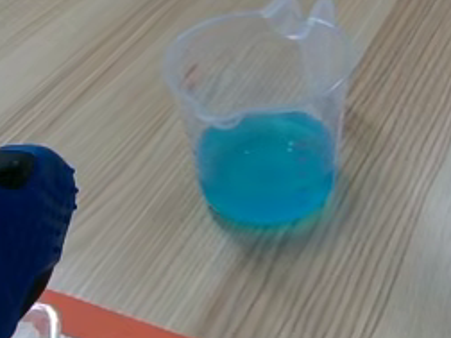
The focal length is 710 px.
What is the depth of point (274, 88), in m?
0.40
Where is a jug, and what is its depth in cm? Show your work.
Location: (258, 77)
Edges: (243, 13), (307, 216)
Apparent size = sqrt((307 - 243)**2 + (216 - 13)**2) = 213 px
True size ~ 11.3 cm
Distance from the camera = focal length * true size / apparent size = 710 * 11.3 / 213 = 37.7 cm
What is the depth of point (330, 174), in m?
0.36
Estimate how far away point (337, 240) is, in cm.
36.3
